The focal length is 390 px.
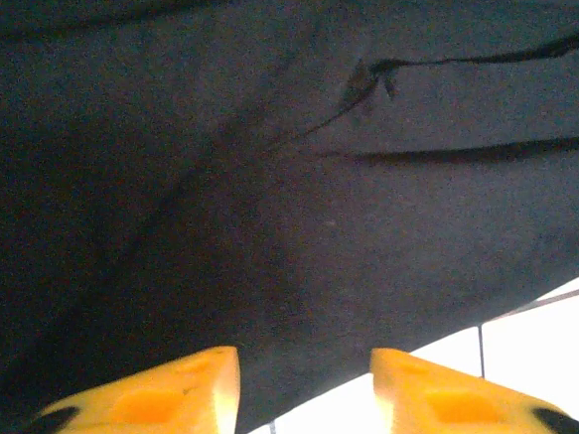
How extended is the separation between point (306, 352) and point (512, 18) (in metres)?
0.168

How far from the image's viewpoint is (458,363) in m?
0.168

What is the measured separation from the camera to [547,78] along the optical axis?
182mm

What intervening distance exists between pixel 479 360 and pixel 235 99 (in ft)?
0.497

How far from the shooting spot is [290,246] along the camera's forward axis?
137 mm

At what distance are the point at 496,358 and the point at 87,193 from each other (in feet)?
0.592

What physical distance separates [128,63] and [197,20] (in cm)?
2.6

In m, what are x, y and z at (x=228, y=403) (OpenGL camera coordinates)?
(-0.013, -0.040, -0.083)

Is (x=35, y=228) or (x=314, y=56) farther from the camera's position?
(x=314, y=56)

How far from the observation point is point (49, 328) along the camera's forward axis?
11.4 cm

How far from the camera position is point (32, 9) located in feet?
0.369

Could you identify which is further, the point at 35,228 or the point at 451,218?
the point at 451,218

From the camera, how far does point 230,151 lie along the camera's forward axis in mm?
131

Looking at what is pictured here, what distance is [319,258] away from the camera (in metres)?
0.141

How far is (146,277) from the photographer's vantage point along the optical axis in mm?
124

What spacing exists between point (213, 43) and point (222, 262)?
0.071 metres

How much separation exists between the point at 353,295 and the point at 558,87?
0.471ft

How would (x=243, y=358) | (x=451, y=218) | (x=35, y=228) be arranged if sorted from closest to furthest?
(x=35, y=228), (x=243, y=358), (x=451, y=218)

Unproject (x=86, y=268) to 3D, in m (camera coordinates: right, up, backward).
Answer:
(-0.060, -0.015, -0.117)

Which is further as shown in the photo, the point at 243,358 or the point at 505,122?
the point at 505,122

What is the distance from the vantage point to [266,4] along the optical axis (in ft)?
0.430

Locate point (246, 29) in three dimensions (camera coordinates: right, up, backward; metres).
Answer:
(-0.014, 0.061, -0.129)

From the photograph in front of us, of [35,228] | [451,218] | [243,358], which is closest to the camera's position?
[35,228]
